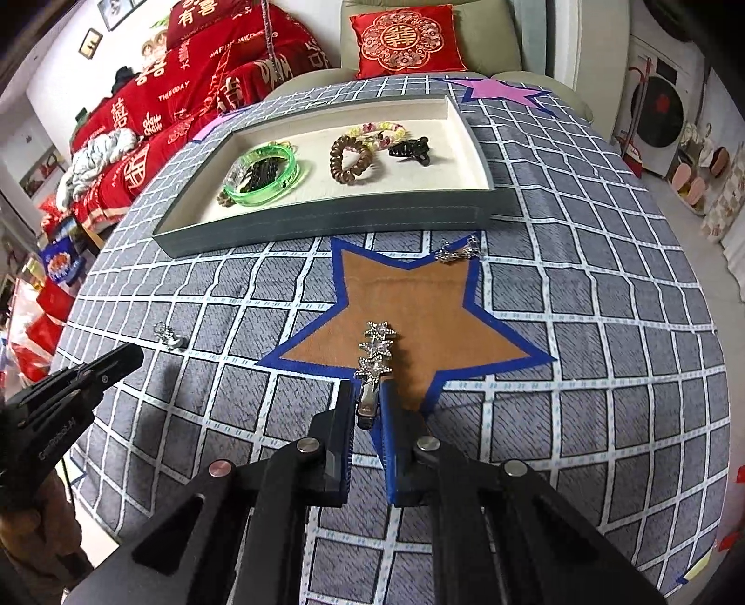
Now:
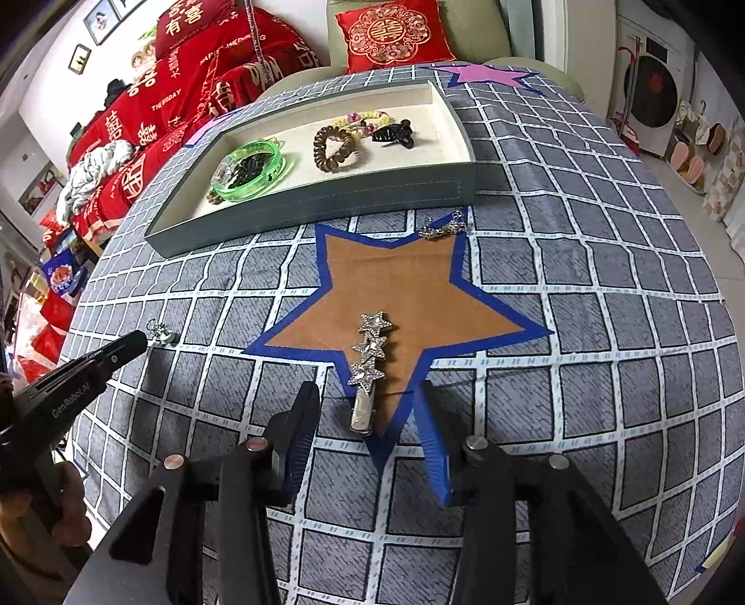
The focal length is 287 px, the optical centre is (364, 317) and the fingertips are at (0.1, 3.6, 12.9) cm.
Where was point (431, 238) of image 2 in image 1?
[446, 261]
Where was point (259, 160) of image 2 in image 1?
[273, 165]
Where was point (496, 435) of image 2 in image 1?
[500, 453]
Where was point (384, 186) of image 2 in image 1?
[403, 206]
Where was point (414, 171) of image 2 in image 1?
[433, 194]
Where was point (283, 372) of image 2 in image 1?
[299, 386]
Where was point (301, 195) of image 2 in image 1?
[318, 209]
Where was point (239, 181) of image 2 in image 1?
[252, 185]
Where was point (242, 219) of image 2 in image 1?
[256, 227]
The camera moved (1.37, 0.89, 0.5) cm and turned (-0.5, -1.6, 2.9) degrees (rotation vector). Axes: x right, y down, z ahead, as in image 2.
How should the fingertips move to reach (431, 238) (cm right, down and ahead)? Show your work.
Same point in image 1: (446, 261)
Lens distortion: small
Without the rotation = (446, 261) rotated by (0.5, 1.6, -2.9) degrees = (452, 254)
Parallax in x = 452 − 431 = 21 px
Pixels from centre = 452 − 364 = 88 px
Depth = (focal length × move right − pixels from centre × move ahead) / parallax = (287 × 1.37 − 88 × 0.5) / 21 = (393.19 − 44) / 21 = 349.19 / 21 = 16.6 cm
Right of the camera ≈ 4.1 cm
Down from the camera ≈ -4.8 cm
From the fingertips = (right, down, depth) − fingertips = (4.1, -4.8, 16.6) − (0.1, 3.6, 12.9) = (4.0, -8.4, 3.7) cm
Between the fingers? no
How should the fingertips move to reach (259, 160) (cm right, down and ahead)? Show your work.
Same point in image 1: (273, 165)
Lens distortion: too large to triangulate
Depth by eye ≈ 25.2 cm
Right of the camera ≈ -11.0 cm
Down from the camera ≈ -16.4 cm
From the fingertips = (right, down, depth) − fingertips = (-11.0, -16.4, 25.2) − (0.1, 3.6, 12.9) = (-11.1, -20.0, 12.3) cm
Between the fingers? no
